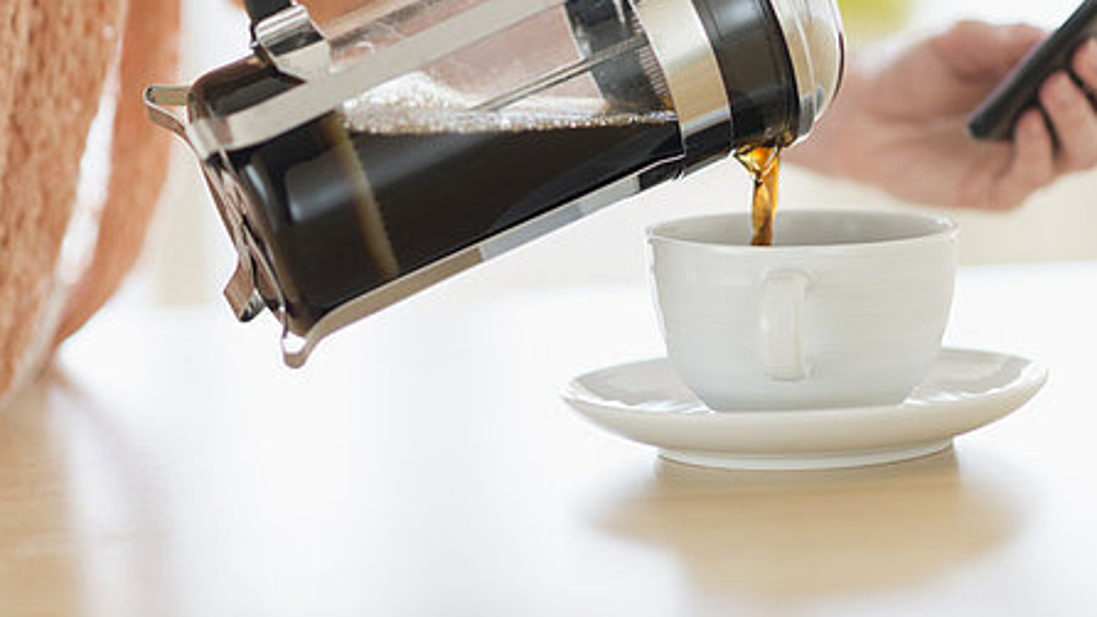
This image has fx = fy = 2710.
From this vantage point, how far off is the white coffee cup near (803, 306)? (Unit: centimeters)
84.8
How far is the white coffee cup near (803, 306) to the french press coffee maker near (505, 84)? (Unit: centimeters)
11.7
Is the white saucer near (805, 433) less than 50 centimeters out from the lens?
no
